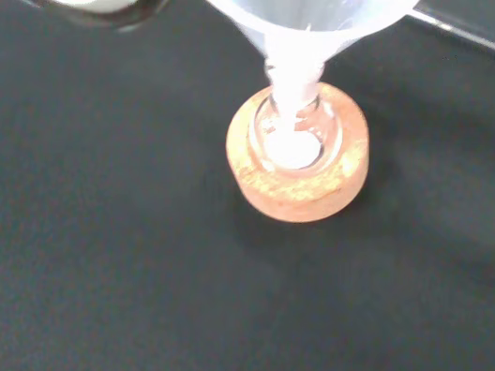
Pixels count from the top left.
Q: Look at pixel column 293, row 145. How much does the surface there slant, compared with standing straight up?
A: about 46 deg
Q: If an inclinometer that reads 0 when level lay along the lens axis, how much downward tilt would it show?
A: about 62 deg
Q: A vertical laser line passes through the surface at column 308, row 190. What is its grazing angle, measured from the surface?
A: about 82 deg
